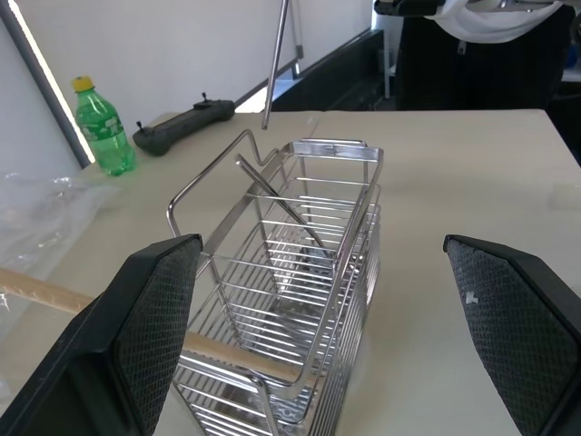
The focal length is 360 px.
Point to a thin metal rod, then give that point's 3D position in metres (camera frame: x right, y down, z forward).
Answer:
[263, 184], at (-0.019, -0.025, 0.256)

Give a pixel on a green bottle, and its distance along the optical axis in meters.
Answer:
(103, 126), 0.584 meters

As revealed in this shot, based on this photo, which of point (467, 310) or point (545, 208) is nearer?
point (467, 310)

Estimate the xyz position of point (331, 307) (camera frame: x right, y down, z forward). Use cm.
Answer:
(1.9, 4.1, 16.9)

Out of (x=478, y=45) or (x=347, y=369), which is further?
(x=478, y=45)

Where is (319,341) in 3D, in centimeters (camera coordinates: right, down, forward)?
(1.2, 5.3, 15.5)

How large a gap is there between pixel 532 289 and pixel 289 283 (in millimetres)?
276

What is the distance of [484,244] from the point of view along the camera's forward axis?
87 millimetres

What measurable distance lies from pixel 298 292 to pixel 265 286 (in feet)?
0.10

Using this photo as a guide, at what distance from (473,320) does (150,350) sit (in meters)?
0.07

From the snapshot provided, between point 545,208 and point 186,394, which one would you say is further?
point 545,208

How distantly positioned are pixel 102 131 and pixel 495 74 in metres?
0.84

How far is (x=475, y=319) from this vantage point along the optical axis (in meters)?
0.09

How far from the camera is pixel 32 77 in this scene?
814 mm

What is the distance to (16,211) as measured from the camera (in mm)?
530

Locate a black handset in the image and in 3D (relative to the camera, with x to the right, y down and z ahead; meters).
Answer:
(186, 123), at (-0.208, -0.193, 0.719)

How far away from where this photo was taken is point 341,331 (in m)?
0.23

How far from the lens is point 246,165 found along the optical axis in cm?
24.6

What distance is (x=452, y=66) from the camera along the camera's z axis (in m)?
0.85

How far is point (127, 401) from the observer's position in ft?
0.20
